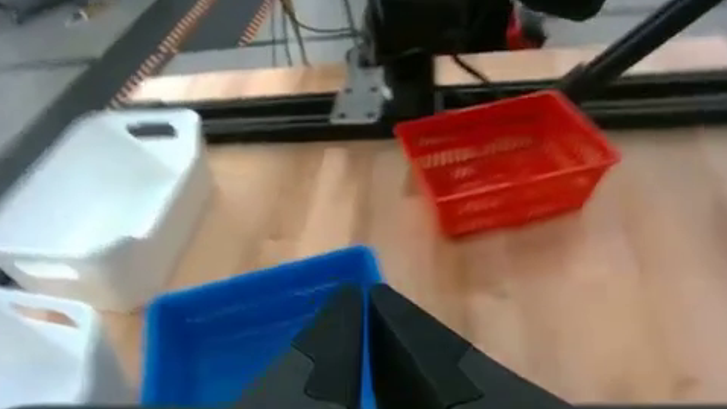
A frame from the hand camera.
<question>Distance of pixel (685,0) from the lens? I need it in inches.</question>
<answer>The camera is 16.7 in from pixel (685,0).</answer>
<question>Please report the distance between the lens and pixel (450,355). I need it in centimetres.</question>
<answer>Roughly 7.2 cm from the viewpoint.</answer>
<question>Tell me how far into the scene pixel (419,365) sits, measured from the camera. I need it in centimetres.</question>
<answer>Around 6.8 cm.</answer>
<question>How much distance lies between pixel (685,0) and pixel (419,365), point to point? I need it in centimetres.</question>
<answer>Just about 47.4 cm.</answer>
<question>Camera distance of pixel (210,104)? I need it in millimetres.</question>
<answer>Somewhere near 606 mm.</answer>
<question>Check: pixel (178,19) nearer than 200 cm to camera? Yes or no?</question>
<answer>No.</answer>
